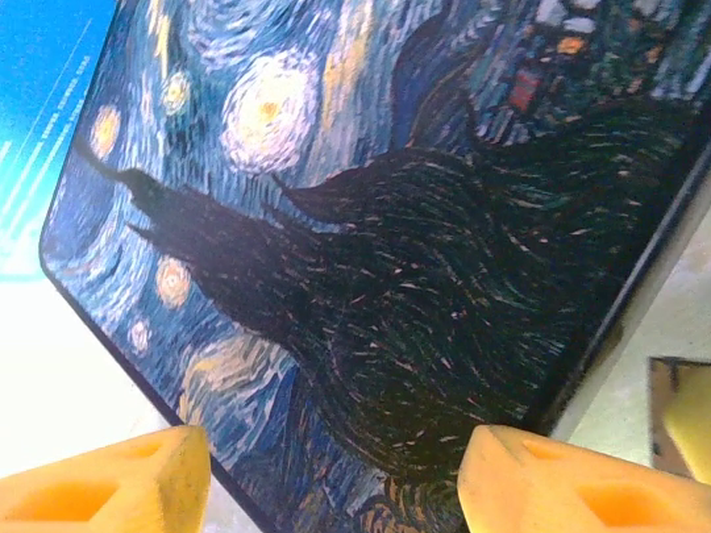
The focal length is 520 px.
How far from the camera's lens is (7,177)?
233 millimetres

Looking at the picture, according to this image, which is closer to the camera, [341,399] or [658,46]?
[658,46]

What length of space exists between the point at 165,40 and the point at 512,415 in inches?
5.36

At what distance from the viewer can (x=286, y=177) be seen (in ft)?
0.392

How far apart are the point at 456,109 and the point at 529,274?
0.111ft

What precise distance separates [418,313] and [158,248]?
81mm

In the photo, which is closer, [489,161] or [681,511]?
[681,511]

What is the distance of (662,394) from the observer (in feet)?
0.385

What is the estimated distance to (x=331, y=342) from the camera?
11.1 cm

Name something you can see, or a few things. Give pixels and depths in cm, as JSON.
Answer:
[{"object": "painted lid", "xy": [377, 205], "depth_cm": 10.6}]

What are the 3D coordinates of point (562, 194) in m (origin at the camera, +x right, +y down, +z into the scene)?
(0.034, -0.012, 0.086)

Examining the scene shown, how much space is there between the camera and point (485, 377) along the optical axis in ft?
0.303

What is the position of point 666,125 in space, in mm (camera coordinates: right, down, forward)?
(47, -21, 78)

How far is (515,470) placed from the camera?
76 millimetres

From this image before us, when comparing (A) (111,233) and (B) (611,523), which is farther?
(A) (111,233)

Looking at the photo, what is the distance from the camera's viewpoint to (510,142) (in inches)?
3.61

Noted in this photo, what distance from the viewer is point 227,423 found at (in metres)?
0.125

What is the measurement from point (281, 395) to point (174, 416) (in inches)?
1.46
